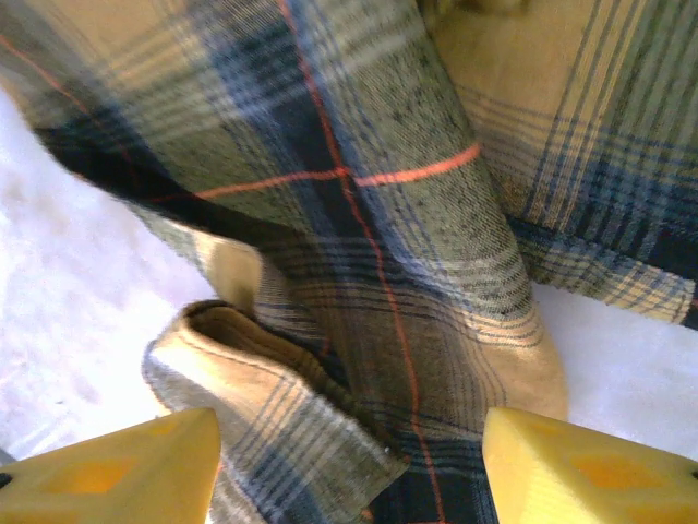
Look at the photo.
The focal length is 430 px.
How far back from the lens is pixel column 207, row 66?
From where the picture was taken, pixel column 207, row 66 is about 11.1 centimeters away.
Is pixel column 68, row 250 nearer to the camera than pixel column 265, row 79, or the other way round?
In the comparison between pixel column 265, row 79 and pixel column 68, row 250, the closer to the camera is pixel column 265, row 79.
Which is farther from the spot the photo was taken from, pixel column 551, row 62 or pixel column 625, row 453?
Between pixel column 551, row 62 and pixel column 625, row 453, the object deeper in the scene is pixel column 551, row 62.
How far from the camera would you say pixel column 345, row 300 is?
Along the camera's viewing axis, pixel column 345, row 300 is 14.6 centimeters out.
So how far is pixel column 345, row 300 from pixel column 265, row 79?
As the crow flies, pixel column 345, row 300 to pixel column 265, row 79 is 7.3 centimeters.
